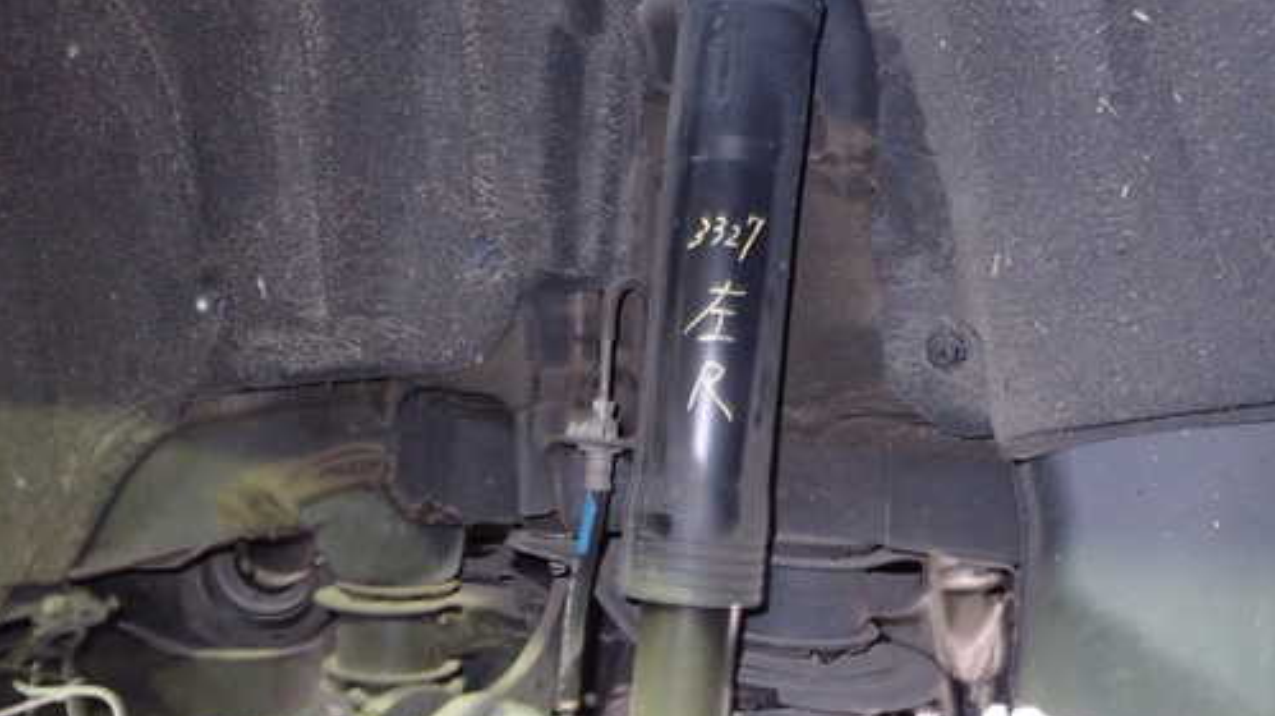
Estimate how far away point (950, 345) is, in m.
0.66
